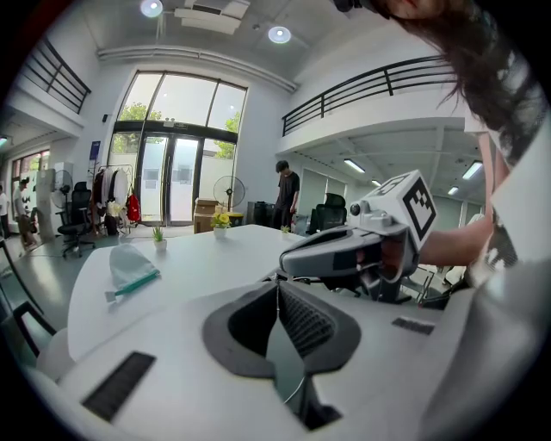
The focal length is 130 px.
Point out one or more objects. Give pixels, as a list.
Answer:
- railed mezzanine (379,81)

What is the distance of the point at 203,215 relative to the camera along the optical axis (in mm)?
2602

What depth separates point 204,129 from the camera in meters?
2.782

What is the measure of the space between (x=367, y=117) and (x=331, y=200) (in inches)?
60.62

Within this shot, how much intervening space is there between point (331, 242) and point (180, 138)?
4080 mm

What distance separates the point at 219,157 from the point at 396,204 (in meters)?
3.921

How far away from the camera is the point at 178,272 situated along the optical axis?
36.5 centimetres

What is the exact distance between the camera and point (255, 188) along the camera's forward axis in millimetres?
3630

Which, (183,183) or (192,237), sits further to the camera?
(183,183)

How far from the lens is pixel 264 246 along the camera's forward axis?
0.710m

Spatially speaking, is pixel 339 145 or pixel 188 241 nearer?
pixel 188 241

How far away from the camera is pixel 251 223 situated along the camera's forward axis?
3220mm

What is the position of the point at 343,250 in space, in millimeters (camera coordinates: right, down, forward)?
(62, 30, 109)

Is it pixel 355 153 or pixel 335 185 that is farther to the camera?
pixel 335 185

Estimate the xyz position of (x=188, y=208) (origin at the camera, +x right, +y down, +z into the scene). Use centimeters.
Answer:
(-232.0, -26.9, 307.0)

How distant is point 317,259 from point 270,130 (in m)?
4.336

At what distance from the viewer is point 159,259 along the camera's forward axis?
0.404 metres

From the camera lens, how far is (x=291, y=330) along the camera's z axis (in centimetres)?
8.2
